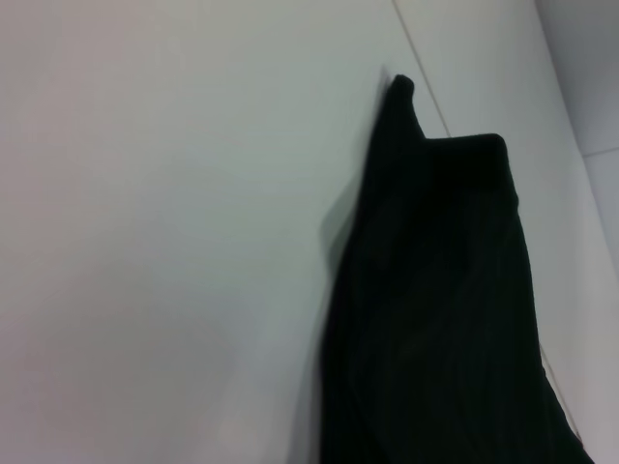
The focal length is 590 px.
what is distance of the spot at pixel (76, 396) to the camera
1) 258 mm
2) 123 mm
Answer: 2)
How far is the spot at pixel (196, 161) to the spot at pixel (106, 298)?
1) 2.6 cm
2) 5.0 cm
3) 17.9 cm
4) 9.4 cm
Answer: 2)
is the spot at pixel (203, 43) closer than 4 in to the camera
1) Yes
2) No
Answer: 2)
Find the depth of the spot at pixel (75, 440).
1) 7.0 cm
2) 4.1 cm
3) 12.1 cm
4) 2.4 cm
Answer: 3)
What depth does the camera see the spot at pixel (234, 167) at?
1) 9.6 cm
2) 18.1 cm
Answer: 2)
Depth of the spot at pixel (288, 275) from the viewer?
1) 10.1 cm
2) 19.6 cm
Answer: 2)
